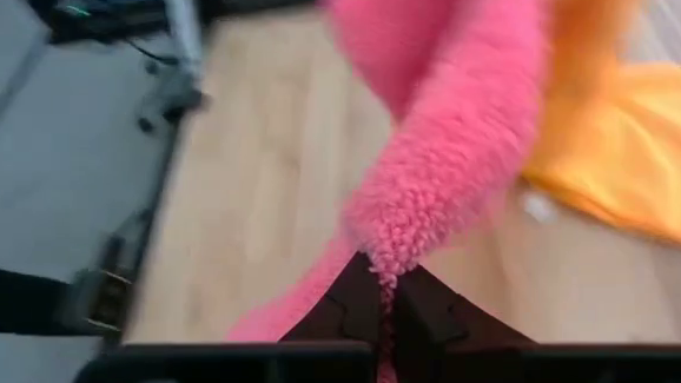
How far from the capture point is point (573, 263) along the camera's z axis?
301 millimetres

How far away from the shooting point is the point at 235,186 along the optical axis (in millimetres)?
409

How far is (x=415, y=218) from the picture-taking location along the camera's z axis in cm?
9.6

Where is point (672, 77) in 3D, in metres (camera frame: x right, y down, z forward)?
(0.320, -0.110, 0.358)

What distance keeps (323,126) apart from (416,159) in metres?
0.334

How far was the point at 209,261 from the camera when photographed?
1.209ft

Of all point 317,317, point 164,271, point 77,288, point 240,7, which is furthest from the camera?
point 240,7

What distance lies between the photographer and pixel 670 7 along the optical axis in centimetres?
42.2

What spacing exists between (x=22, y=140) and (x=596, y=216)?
7.153ft

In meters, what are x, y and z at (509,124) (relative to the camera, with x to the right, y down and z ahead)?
(0.047, -0.019, 0.105)

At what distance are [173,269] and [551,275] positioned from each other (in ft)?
1.113

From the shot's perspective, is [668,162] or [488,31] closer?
[488,31]

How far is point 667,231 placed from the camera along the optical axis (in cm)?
29.3

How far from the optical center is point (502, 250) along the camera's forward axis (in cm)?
31.8

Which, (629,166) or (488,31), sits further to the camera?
(629,166)

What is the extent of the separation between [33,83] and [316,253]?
231.5 cm

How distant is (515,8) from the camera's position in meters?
0.112

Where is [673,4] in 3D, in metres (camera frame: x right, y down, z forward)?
(0.378, -0.213, 0.423)

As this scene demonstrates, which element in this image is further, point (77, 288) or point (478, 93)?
point (77, 288)

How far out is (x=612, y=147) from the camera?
1.095ft

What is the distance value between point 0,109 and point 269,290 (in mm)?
2284

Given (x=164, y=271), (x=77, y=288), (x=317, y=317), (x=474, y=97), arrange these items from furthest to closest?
(x=164, y=271) > (x=77, y=288) > (x=474, y=97) > (x=317, y=317)

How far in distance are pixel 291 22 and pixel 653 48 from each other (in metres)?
0.436
